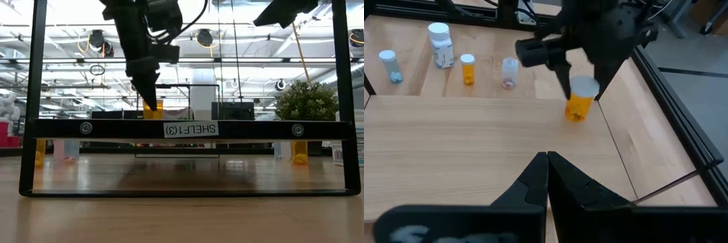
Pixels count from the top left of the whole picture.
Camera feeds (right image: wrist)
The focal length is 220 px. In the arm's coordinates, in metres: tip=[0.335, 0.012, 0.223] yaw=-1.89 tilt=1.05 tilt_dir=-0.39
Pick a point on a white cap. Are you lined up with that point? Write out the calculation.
White cap: at (584, 86)
Spot straight below the gripper: (513, 240)
Gap right in the picture ≈ 0.092 m
Gap up in the picture ≈ 0.195 m
Picture right, in the arm's axes = (cos(yaw), sin(yaw)) = (cos(-1.89), sin(-1.89)) = (-0.314, -0.949)
Picture up, in the arm's axes = (-sin(yaw), cos(yaw)) = (0.949, -0.314)
Move = gap right × picture right + gap up × picture up = 0.092 × (-0.314, -0.949) + 0.195 × (0.949, -0.314) = (0.156, -0.149) m
New position = tip + move = (0.335, 0.012) + (0.156, -0.149) = (0.491, -0.137) m
Distance to move = √(0.156² + (-0.149)²) = 0.216 m
Lined up (within 0.02 m)? 0.216 ≥ 0.02, so no
